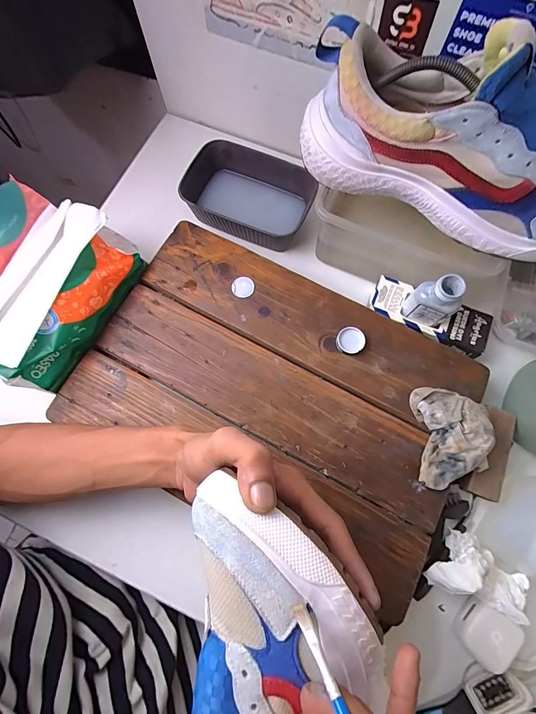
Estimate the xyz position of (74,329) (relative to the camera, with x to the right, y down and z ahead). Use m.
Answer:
(-0.203, -0.029, 0.347)

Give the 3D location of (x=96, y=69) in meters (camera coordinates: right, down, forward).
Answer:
(-0.279, -0.467, 0.538)

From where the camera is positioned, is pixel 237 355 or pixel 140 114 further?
pixel 140 114

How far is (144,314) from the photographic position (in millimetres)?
393

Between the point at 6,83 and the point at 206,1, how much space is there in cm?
24.9

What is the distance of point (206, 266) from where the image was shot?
0.41 m

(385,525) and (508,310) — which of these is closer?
(385,525)

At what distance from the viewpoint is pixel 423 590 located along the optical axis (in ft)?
1.11

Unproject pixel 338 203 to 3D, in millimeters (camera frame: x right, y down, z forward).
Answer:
(104, -225, 486)

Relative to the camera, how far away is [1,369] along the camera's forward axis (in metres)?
0.32

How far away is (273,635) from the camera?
7.33 inches

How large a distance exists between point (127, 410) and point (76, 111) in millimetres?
648

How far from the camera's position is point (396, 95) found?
0.31 m

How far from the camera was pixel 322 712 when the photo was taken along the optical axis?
0.495 feet

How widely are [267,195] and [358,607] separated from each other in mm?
474

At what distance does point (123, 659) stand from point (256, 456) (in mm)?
329

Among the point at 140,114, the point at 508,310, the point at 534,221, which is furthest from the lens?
the point at 140,114

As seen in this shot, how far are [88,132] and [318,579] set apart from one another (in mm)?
898

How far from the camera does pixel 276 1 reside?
1.144ft

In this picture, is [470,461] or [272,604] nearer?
[272,604]

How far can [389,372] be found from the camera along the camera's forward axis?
370mm

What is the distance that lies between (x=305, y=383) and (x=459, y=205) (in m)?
0.23

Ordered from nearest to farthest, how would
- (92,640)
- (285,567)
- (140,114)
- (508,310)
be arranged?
(285,567) < (92,640) < (508,310) < (140,114)
